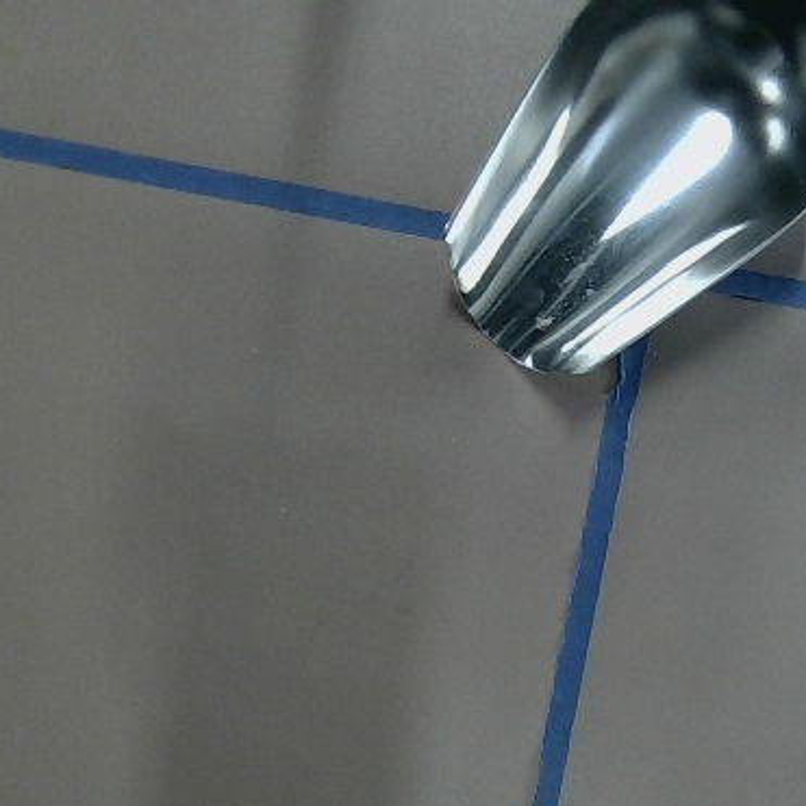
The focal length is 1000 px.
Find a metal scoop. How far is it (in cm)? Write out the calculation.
Pixel: (681, 129)
Edges: (531, 91), (766, 244)
Apparent span = √((766 - 531)² + (244 - 91)²) = 280 px
Physical span ≈ 9.2 cm
Depth = focal length · physical span / apparent span = 1000 · 9.2 / 280 = 32.9 cm
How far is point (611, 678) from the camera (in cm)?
36.4
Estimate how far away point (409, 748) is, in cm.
36.5
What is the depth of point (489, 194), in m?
0.34
